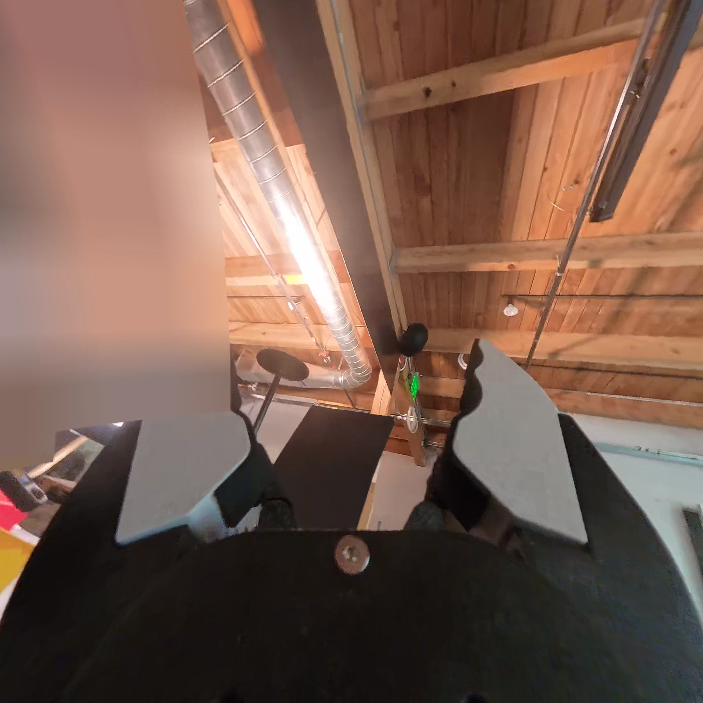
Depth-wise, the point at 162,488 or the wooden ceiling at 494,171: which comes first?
The point at 162,488 is closer to the camera.
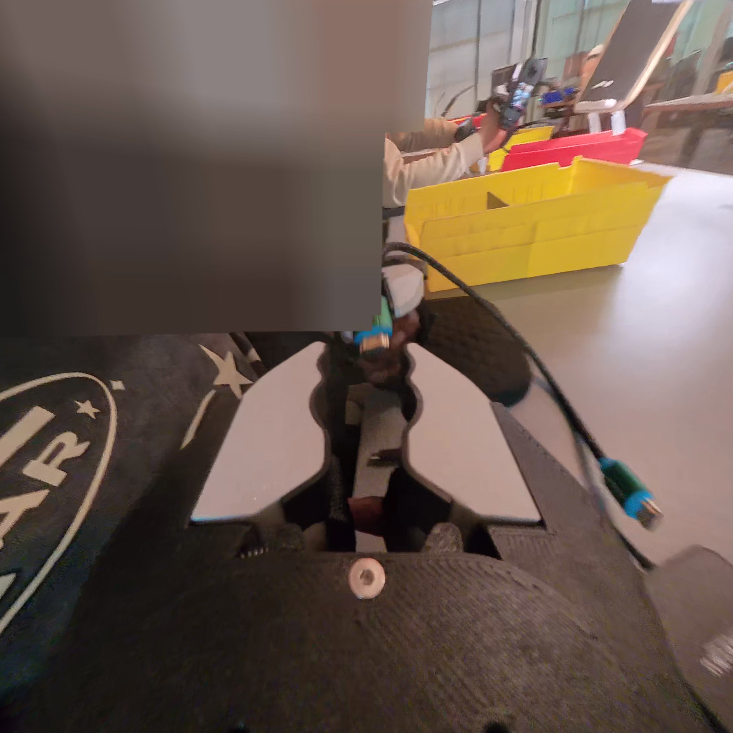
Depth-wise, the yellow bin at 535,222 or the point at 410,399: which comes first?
The point at 410,399 is closer to the camera.
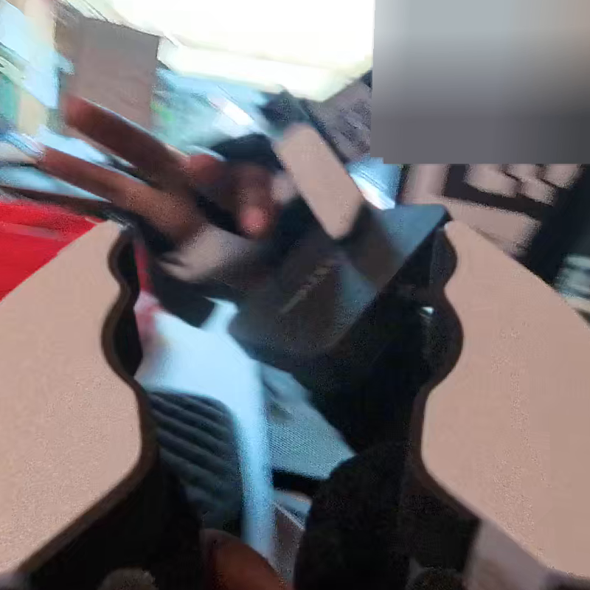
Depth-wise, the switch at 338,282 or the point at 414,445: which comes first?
The point at 414,445 is closer to the camera.
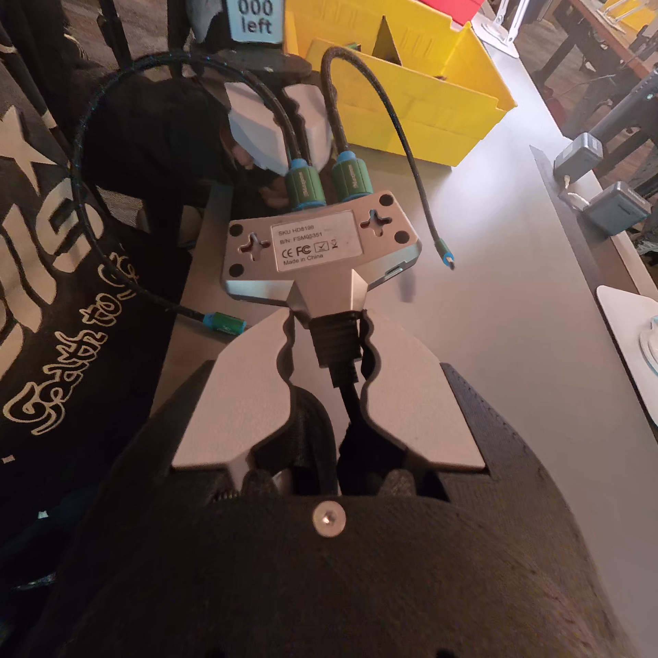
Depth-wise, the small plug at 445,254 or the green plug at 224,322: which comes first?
The green plug is closer to the camera.
